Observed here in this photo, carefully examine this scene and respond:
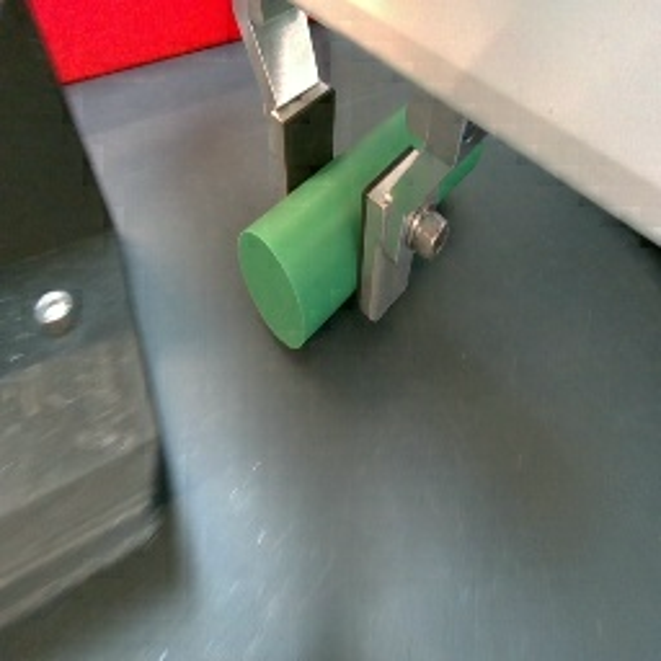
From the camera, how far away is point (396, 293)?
0.462 ft

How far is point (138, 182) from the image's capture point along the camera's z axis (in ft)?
0.574

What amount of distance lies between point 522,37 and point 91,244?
0.147m

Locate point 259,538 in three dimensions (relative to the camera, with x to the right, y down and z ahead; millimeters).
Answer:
(-19, 45, 117)

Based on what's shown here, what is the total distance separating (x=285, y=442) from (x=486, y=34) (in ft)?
0.323

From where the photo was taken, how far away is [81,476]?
11.4 cm

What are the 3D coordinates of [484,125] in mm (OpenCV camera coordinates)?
(28, -27, 70)

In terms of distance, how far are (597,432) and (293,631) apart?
112mm

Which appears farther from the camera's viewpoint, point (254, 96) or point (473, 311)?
point (254, 96)

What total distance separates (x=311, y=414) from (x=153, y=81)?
0.528 ft

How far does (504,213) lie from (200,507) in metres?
0.155

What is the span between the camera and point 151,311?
0.483 feet

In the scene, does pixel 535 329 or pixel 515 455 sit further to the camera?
pixel 535 329

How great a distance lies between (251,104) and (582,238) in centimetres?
16.2

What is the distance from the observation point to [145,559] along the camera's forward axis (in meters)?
0.113

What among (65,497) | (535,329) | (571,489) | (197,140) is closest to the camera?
(65,497)

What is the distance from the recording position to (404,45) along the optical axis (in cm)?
7.4

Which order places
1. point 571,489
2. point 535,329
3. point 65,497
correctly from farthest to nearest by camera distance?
point 535,329, point 571,489, point 65,497

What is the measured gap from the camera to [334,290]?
132mm

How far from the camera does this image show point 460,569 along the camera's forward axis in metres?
0.117

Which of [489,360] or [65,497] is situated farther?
[489,360]

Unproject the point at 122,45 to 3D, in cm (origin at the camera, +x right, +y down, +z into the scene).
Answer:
(-10.1, -10.8, 20.1)

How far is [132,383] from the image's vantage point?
127mm
